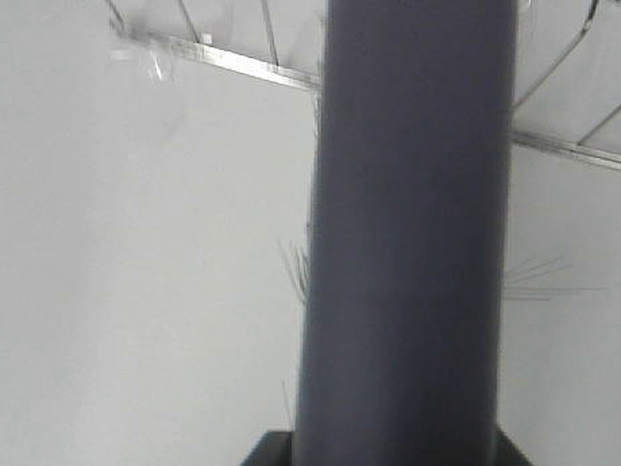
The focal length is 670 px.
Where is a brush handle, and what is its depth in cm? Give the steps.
Pixel: (404, 270)
Edges: (305, 318), (496, 329)
Apparent span = √((496 - 305)² + (329 - 318)²) = 191 px
Physical span ≈ 2.8 cm
Distance = focal length · physical span / apparent span = 670 · 2.8 / 191 = 9.8 cm
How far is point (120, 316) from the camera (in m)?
0.315
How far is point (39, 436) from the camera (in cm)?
31.0
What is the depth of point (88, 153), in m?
0.318
